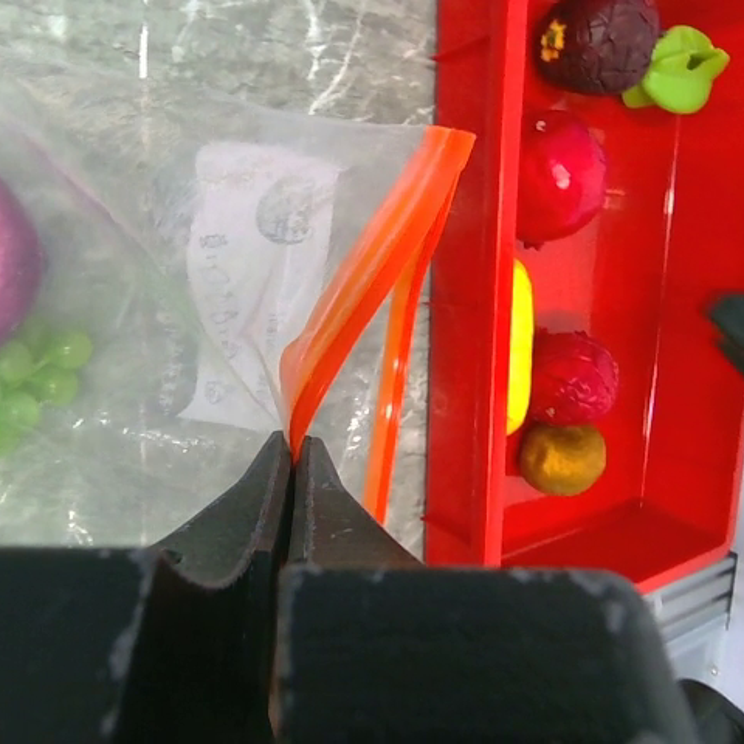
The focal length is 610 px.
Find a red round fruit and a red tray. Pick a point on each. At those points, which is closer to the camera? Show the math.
Red round fruit: pixel (577, 375), depth ≈ 39.6 cm
Red tray: pixel (679, 236), depth ≈ 49.9 cm
Comparison: 39.6 < 49.9
Answer: red round fruit
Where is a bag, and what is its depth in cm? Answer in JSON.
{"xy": [228, 239], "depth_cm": 32.0}
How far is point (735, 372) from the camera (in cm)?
47.7
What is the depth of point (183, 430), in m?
0.326
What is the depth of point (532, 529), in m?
0.483
